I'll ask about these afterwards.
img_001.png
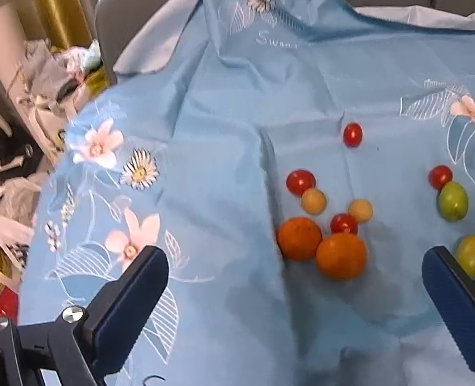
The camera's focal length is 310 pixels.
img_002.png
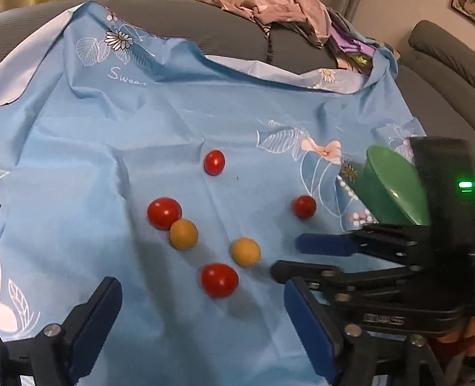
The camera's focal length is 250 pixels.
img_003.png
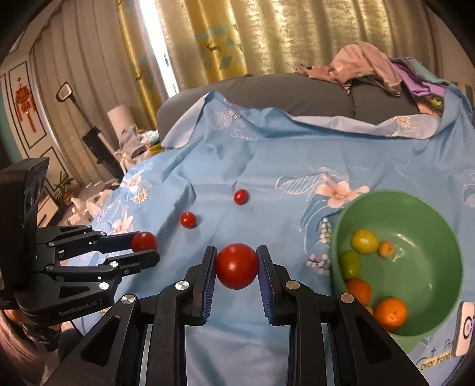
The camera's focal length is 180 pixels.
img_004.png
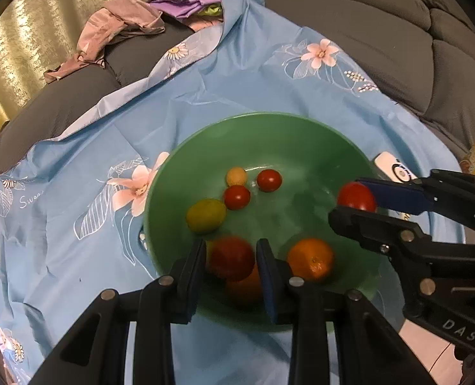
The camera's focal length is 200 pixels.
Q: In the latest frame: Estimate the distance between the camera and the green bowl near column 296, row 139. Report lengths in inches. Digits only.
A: 8.4
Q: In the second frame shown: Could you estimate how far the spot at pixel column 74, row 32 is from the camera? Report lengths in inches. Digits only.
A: 12.4
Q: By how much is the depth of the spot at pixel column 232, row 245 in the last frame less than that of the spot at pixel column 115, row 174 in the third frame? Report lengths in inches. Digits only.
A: 46.0
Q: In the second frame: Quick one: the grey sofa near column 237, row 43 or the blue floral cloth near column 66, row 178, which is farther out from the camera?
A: grey sofa
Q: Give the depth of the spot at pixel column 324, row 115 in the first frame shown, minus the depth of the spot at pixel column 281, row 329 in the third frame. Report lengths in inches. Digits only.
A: 7.9
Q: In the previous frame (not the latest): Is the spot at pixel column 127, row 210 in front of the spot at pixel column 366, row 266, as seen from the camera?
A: No
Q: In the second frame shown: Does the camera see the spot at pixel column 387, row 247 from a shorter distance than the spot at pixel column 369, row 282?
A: No
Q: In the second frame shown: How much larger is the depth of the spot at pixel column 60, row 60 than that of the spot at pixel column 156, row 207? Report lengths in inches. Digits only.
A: 4.5
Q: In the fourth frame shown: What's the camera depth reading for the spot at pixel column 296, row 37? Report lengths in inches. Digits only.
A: 17.6
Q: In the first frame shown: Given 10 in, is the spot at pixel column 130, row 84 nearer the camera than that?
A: No
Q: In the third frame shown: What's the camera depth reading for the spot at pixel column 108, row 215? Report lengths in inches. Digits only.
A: 16.8
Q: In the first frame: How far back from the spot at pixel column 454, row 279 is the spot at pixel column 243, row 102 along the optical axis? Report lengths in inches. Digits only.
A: 14.6
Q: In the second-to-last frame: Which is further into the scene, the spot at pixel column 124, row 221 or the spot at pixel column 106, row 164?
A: spot at pixel column 106, row 164
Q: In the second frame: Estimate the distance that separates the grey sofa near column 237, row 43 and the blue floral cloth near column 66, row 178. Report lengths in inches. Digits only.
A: 20.7
